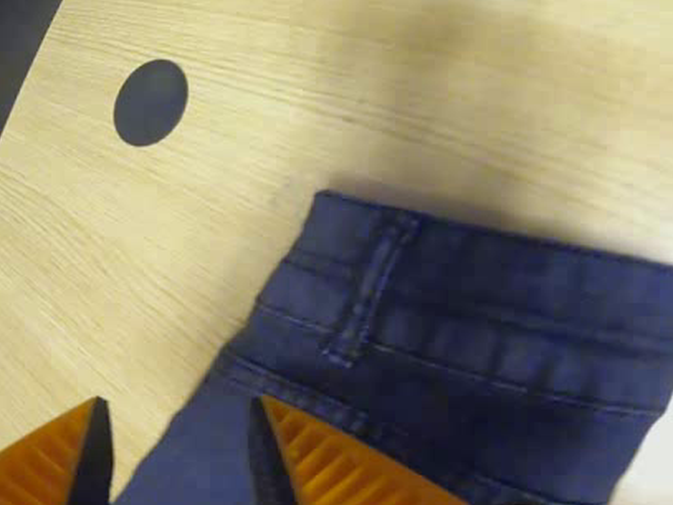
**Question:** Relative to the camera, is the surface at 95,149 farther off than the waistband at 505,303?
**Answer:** Yep

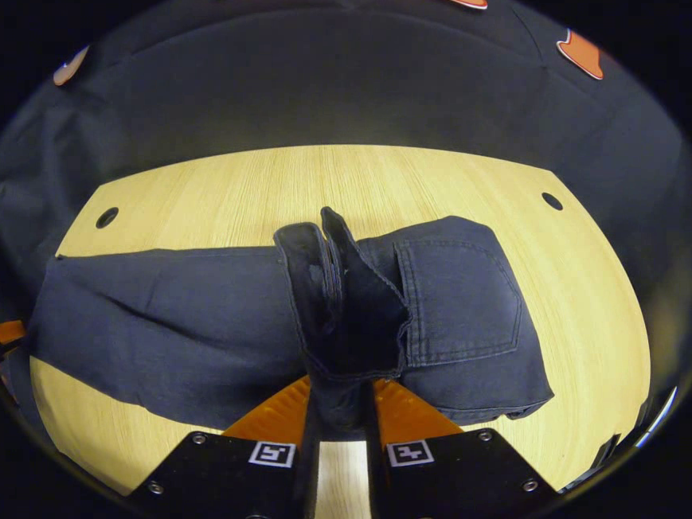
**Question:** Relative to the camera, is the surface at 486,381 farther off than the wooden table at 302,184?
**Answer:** Nope

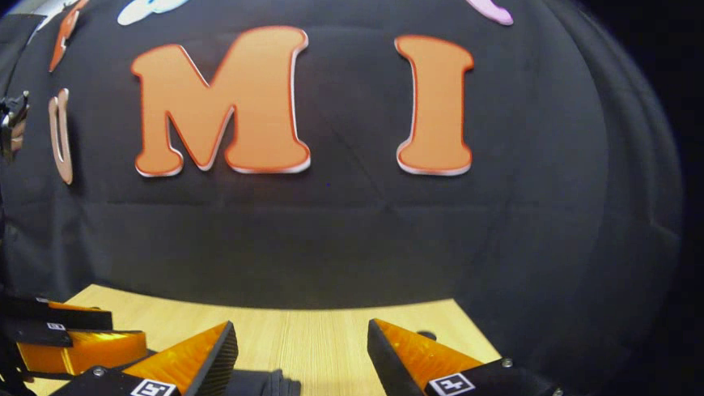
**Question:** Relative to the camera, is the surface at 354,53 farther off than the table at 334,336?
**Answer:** Nope

